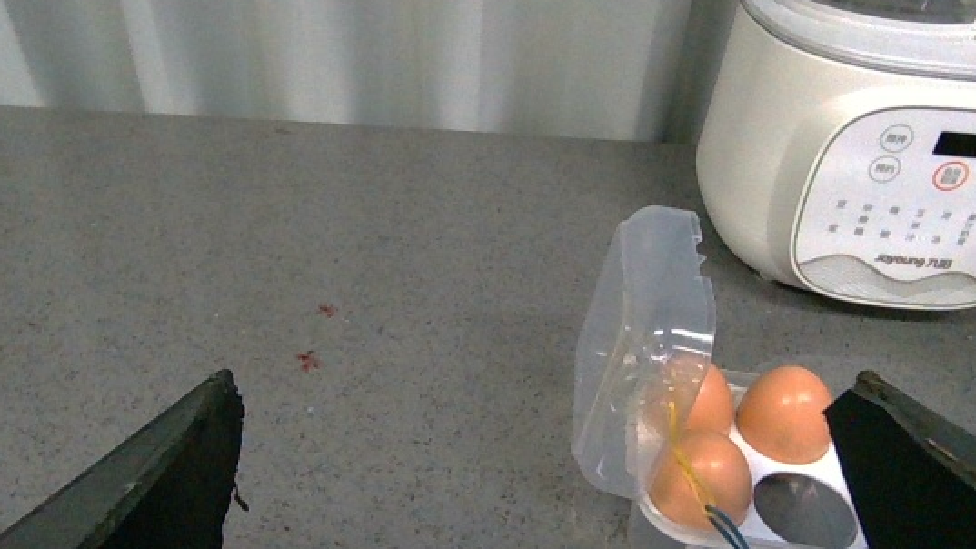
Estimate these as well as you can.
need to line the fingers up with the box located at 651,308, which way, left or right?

The answer is right.

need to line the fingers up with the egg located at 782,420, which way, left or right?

The answer is right.

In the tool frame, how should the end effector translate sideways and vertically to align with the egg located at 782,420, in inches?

You'd move 5.1 inches to the right and 6.2 inches down.

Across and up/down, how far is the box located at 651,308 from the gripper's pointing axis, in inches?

Aligning the claw with the box located at 651,308 in the end effector's frame takes 2.1 inches to the right and 3.0 inches down.

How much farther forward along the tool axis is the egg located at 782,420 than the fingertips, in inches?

Looks like 6.3 inches.

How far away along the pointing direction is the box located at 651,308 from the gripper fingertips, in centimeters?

Looks like 12.9 centimeters.

